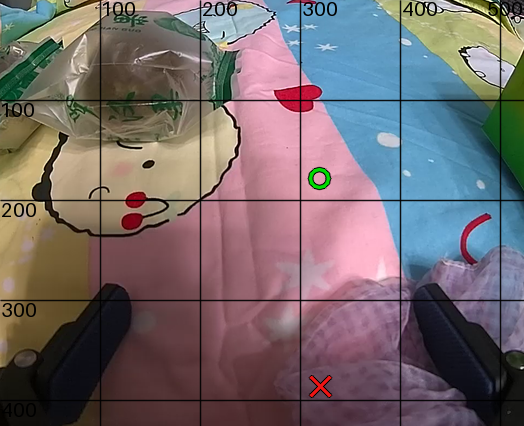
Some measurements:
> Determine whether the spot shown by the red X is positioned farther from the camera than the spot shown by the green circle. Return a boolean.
False
